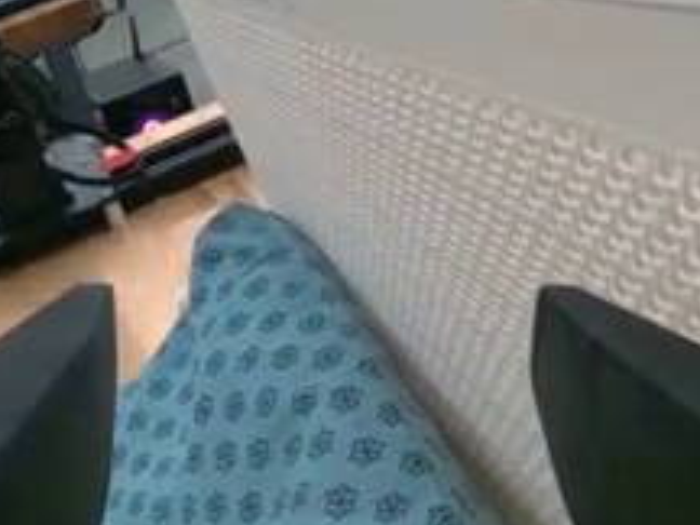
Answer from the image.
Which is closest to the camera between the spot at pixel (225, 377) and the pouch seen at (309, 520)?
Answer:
The pouch seen at (309, 520)
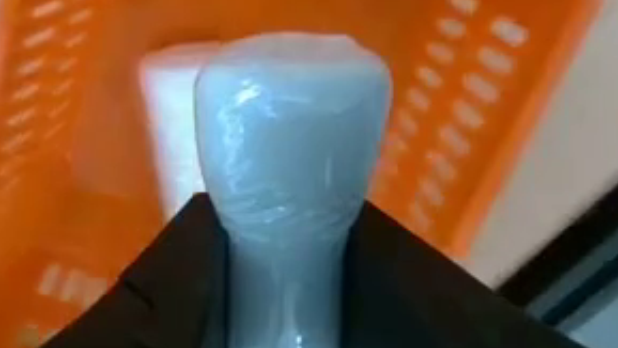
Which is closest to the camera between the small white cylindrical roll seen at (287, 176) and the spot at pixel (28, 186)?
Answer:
The small white cylindrical roll seen at (287, 176)
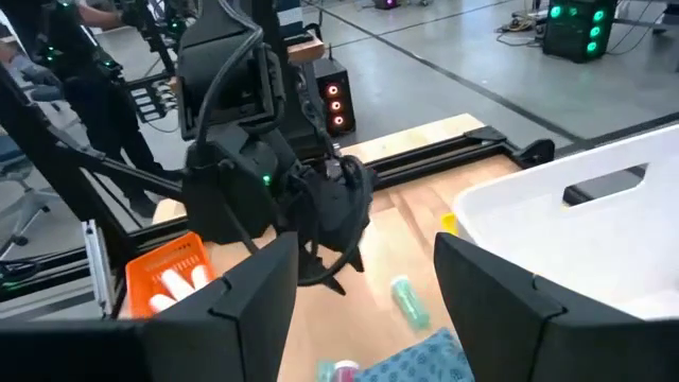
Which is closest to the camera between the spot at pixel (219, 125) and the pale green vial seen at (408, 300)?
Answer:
The spot at pixel (219, 125)
